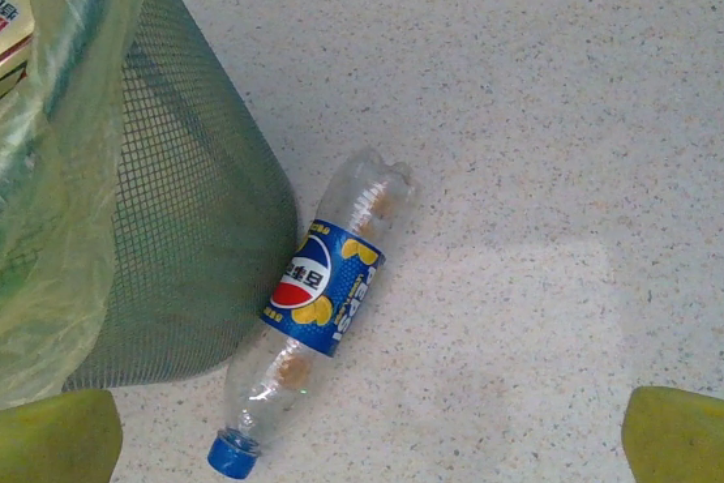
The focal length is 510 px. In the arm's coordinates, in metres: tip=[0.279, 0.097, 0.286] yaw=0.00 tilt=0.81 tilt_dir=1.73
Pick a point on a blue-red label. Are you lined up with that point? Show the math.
Blue-red label: at (317, 296)
Where the gripper would land if lowered vertically: (434, 407)
Offset right in the image ≈ -0.068 m
Offset up in the image ≈ 0.067 m
Image right, in the arm's axes = (cos(yaw), sin(yaw)) = (cos(0.00), sin(0.00)) = (1.000, 0.000)
Image up, in the arm's axes = (-sin(yaw), cos(yaw)) = (0.000, 1.000)
Move = offset right × image right + offset up × image up = -0.068 × (1.000, 0.000) + 0.067 × (0.000, 1.000) = (-0.068, 0.067) m
New position = tip + move = (0.279, 0.097) + (-0.068, 0.067) = (0.211, 0.164) m
Length of the move = √((-0.068)² + 0.067²) = 0.095 m
Lined up (within 0.02 m)? 0.095 ≥ 0.02, so no
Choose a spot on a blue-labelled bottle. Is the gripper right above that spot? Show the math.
Blue-labelled bottle: at (277, 368)
Where the gripper would land if lowered vertically: (434, 407)
Offset right in the image ≈ -0.095 m
Offset up in the image ≈ 0.024 m
Image right, in the arm's axes = (cos(yaw), sin(yaw)) = (cos(0.00), sin(0.00)) = (1.000, 0.000)
Image up, in the arm's axes = (-sin(yaw), cos(yaw)) = (0.000, 1.000)
Move = offset right × image right + offset up × image up = -0.095 × (1.000, 0.000) + 0.024 × (0.000, 1.000) = (-0.095, 0.024) m
New position = tip + move = (0.279, 0.097) + (-0.095, 0.024) = (0.184, 0.121) m
Length of the move = √((-0.095)² + 0.024²) = 0.098 m
Lined up (within 0.02 m)? 0.098 ≥ 0.02, so no
